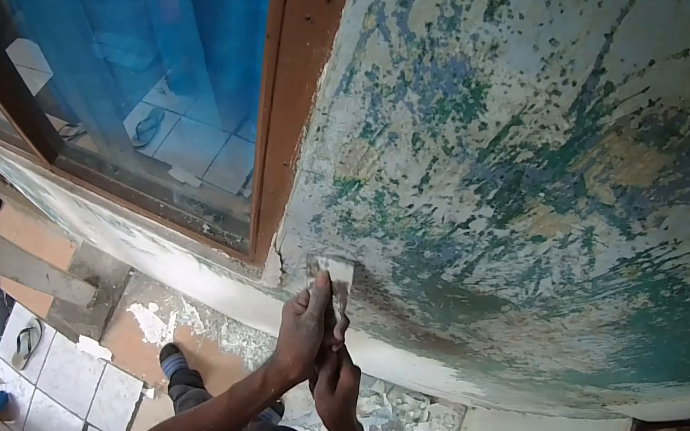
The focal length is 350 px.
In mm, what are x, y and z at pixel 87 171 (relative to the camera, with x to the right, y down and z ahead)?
(-490, -99, 533)

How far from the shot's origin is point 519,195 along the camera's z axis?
0.638 ft

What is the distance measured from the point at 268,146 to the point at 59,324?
1544 mm

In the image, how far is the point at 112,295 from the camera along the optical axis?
1.187m

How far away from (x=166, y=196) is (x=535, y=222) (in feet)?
1.836

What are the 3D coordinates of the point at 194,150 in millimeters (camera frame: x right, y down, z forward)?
(-748, -345, 1621)

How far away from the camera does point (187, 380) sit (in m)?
1.062

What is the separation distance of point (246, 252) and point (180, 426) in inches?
12.26

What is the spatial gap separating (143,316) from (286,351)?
1208 mm

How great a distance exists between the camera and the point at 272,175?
0.308 m

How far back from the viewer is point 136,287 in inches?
49.53

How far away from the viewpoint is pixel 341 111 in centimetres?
19.0

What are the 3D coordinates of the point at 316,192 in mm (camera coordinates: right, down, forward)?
(-22, -18, 273)

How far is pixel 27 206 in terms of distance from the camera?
3.933 feet

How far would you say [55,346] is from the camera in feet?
3.478

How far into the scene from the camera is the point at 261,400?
0.337 meters

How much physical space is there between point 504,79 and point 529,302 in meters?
0.248

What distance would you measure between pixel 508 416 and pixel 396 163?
1.358 meters
